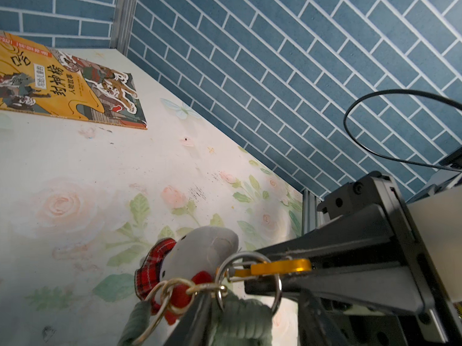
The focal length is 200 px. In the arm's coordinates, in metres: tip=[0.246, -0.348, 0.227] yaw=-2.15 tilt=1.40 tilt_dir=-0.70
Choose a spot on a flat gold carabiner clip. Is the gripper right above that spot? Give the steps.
Flat gold carabiner clip: at (279, 267)
Going straight down, the gripper lands at: (240, 304)
Gap right in the picture: about 0.007 m
Gap up in the picture: about 0.009 m
Picture right, in the arm's axes = (cos(yaw), sin(yaw)) = (cos(-2.15), sin(-2.15)) = (-0.547, -0.837)
Picture up, in the arm's axes = (-sin(yaw), cos(yaw)) = (0.837, -0.547)
Move = gap right * picture right + gap up * picture up = 0.007 * (-0.547, -0.837) + 0.009 * (0.837, -0.547) = (0.004, -0.011) m
Goal = tip + move = (0.246, -0.348) + (0.004, -0.011) = (0.250, -0.359) m
Length of the move = sqrt(0.004^2 + (-0.011)^2) = 0.012 m
Lined up (within 0.02 m)? 0.012 < 0.02, so yes
